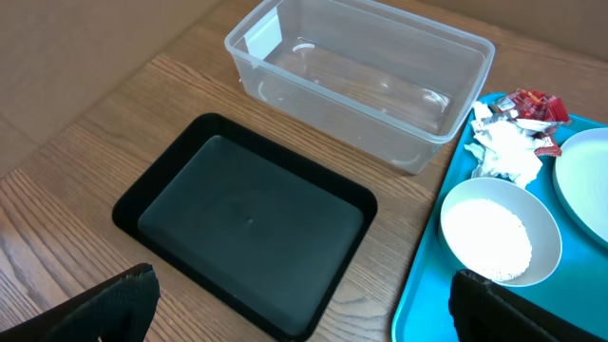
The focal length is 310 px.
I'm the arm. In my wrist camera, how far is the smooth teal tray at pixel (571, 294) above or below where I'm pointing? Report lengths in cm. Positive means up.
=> -19.4
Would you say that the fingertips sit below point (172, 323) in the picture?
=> no
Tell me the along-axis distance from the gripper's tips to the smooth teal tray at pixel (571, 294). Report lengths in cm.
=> 16.9
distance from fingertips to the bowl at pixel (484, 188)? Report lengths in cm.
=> 34.1
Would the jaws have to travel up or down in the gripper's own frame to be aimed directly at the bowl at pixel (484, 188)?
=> down
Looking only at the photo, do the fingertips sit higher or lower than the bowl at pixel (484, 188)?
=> lower
